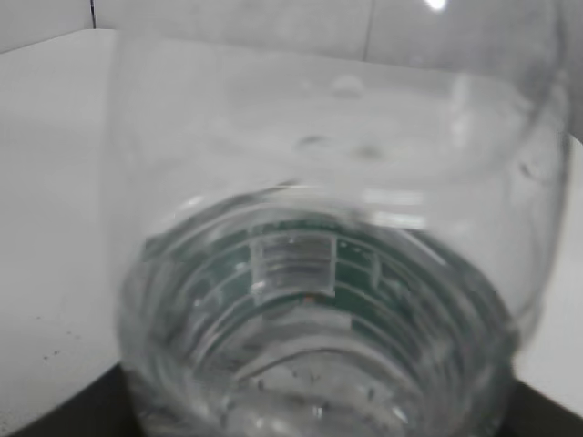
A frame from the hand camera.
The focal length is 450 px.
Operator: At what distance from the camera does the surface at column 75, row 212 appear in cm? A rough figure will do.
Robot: Around 23 cm.
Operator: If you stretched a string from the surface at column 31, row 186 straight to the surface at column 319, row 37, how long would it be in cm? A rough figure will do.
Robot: About 44 cm, straight-line.
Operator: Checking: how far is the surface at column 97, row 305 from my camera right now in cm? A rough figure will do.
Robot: The depth is 18 cm.
